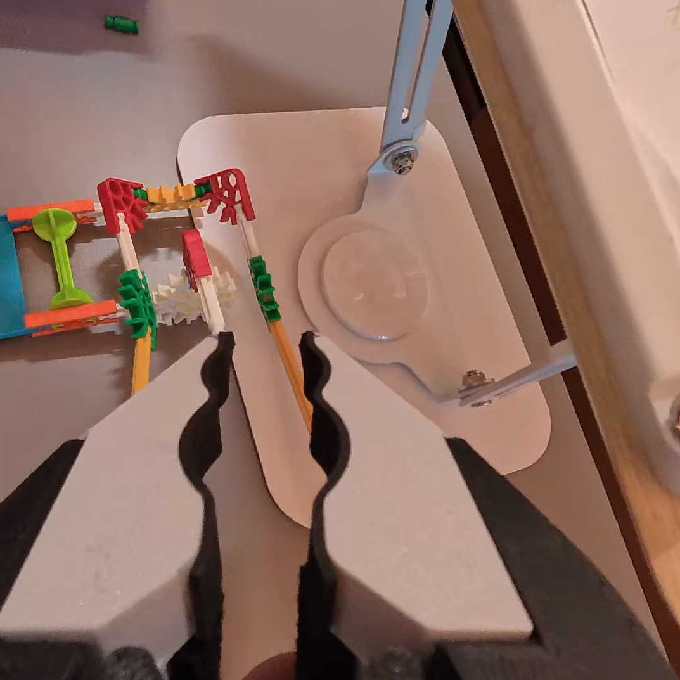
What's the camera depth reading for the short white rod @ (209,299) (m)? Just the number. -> 0.184
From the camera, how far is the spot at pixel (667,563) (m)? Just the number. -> 0.105
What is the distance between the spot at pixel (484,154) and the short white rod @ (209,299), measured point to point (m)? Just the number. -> 0.246
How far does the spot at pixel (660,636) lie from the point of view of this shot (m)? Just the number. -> 0.287
